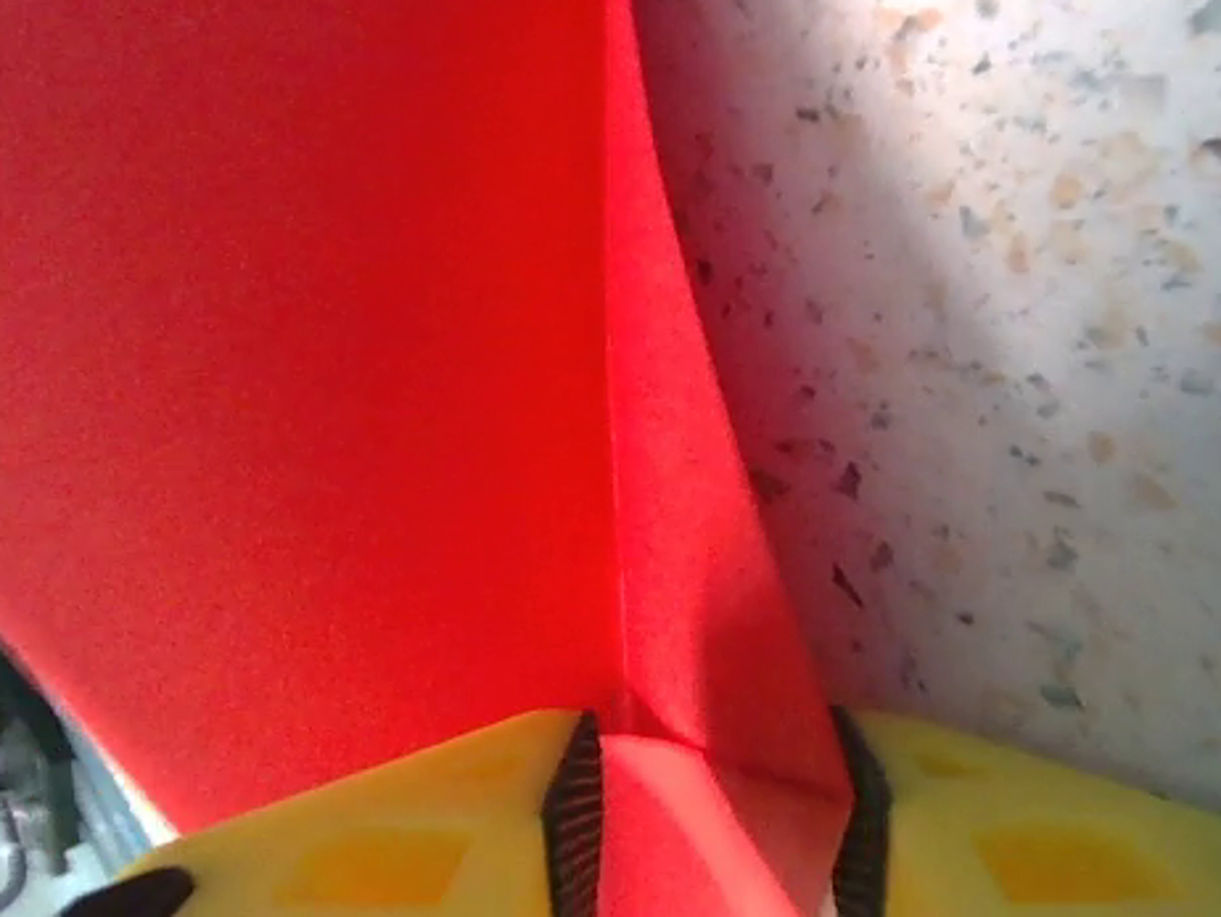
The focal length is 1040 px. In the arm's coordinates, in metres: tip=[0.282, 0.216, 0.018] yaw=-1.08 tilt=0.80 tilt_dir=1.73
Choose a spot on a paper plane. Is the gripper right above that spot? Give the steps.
Paper plane: at (329, 318)
Where the gripper would land: (762, 732)
Gap right in the picture: about -0.033 m
Gap up in the picture: about 0.039 m
Picture right, in the arm's axes = (cos(yaw), sin(yaw)) = (cos(-1.08), sin(-1.08)) = (0.471, -0.882)
Picture up, in the arm's axes = (-sin(yaw), cos(yaw)) = (0.882, 0.471)
Move = gap right * picture right + gap up * picture up = -0.033 * (0.471, -0.882) + 0.039 * (0.882, 0.471) = (0.019, 0.047) m
Target = tip + move = (0.282, 0.216) + (0.019, 0.047) = (0.301, 0.263) m
Length of the move = sqrt(0.019^2 + 0.047^2) = 0.051 m
Lined up (within 0.02 m)? 0.051 >= 0.02, so no
